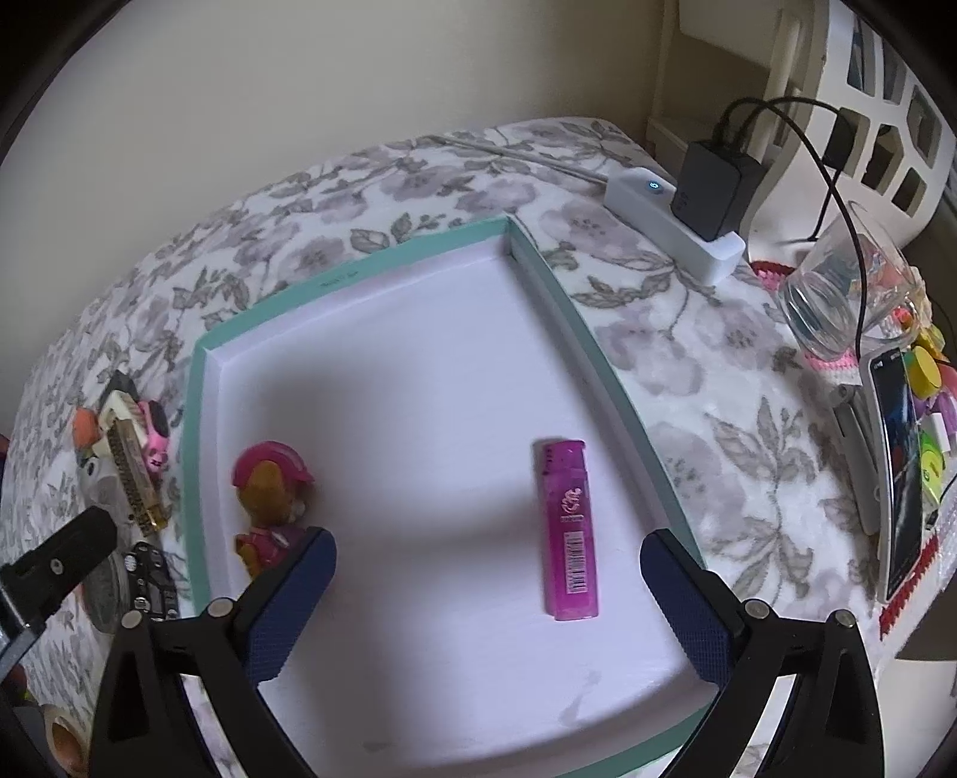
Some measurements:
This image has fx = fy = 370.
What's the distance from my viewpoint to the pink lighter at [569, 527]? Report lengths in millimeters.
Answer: roughly 148 mm
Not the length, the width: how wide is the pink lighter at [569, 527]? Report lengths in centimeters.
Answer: roughly 2 cm
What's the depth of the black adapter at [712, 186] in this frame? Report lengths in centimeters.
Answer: roughly 16 cm
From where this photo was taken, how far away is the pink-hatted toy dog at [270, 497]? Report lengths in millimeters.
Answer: roughly 138 mm
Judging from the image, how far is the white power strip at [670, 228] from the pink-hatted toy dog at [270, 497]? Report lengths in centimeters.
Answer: roughly 29 cm
